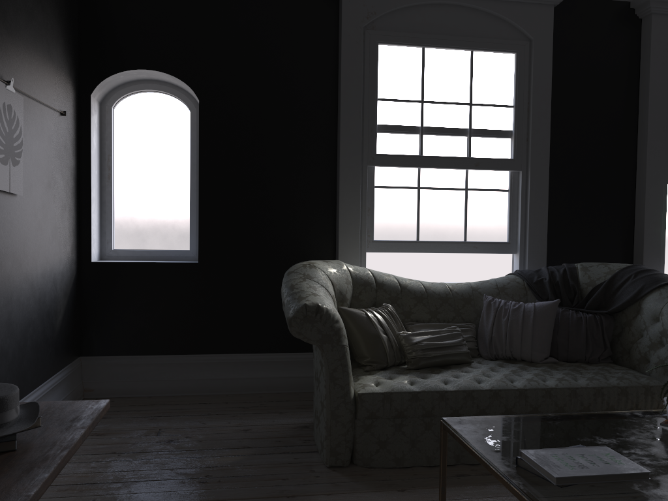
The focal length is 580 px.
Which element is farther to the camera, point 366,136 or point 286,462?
point 366,136

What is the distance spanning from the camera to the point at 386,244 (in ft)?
16.1

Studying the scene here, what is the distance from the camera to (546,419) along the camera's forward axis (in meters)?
2.37

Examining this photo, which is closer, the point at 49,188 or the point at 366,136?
the point at 49,188

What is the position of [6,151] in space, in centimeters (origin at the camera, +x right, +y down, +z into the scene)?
(-176, -59, 311)

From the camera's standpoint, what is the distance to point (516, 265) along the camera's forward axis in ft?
16.7

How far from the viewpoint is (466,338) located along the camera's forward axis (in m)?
4.13

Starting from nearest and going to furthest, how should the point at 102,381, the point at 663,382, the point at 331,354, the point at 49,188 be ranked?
the point at 331,354 → the point at 663,382 → the point at 49,188 → the point at 102,381

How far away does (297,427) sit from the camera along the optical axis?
3.95 meters

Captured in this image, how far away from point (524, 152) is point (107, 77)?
11.5 ft

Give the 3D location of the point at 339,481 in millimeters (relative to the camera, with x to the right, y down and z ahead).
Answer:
(30, 1171, 3084)

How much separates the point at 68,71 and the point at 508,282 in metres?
3.67

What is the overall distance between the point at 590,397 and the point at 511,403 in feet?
1.65

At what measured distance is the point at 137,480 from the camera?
121 inches

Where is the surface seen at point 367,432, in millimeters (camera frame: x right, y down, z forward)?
(191, 969, 3294)

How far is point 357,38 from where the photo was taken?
4700 millimetres

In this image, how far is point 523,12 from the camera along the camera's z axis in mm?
4914

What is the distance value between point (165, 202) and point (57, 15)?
1613 mm

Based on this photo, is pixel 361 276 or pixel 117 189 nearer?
pixel 361 276

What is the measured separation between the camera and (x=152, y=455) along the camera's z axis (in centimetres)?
341

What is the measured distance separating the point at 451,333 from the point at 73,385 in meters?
2.84

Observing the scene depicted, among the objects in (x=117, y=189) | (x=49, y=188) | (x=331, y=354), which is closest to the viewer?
(x=331, y=354)

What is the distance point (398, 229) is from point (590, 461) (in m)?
3.29
